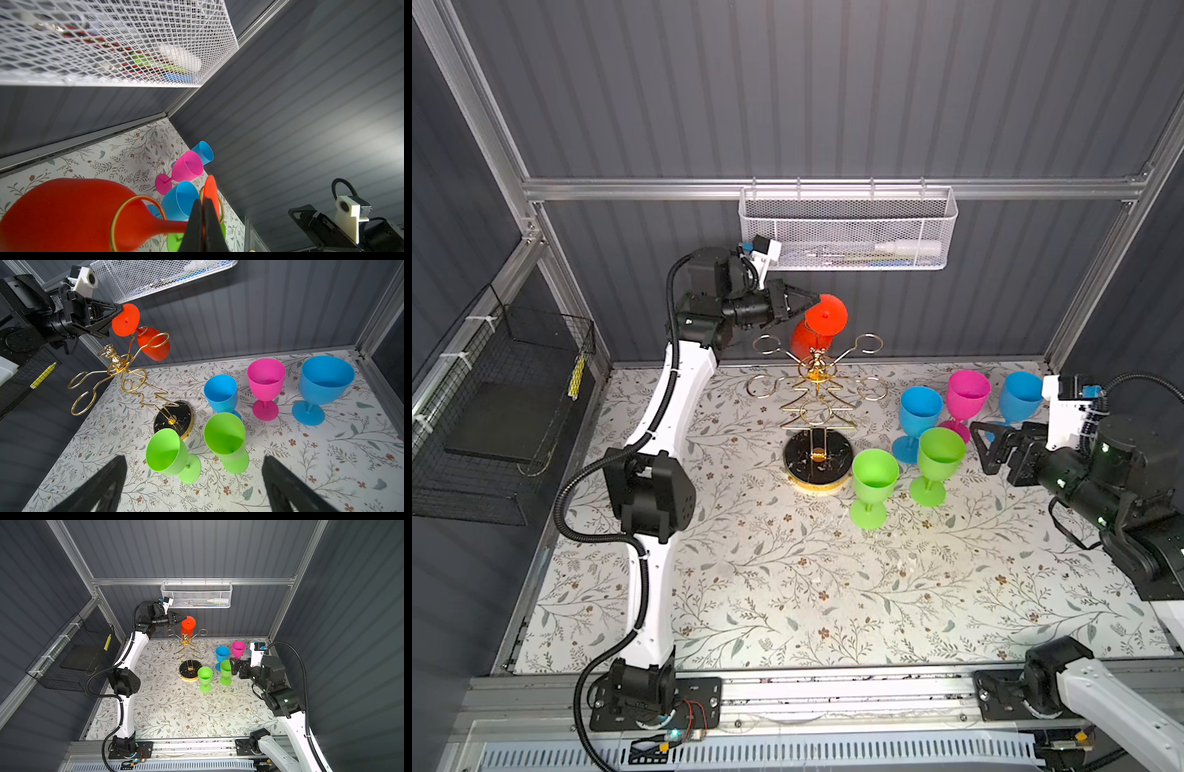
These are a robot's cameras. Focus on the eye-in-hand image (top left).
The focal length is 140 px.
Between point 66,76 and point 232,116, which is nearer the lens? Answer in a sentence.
In the depth comparison of point 232,116 and point 66,76, the closer one is point 66,76.

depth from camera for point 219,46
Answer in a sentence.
Point 219,46 is at a depth of 0.234 m.

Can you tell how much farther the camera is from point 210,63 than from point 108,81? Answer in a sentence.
The offset in depth of point 210,63 relative to point 108,81 is 0.163 m.

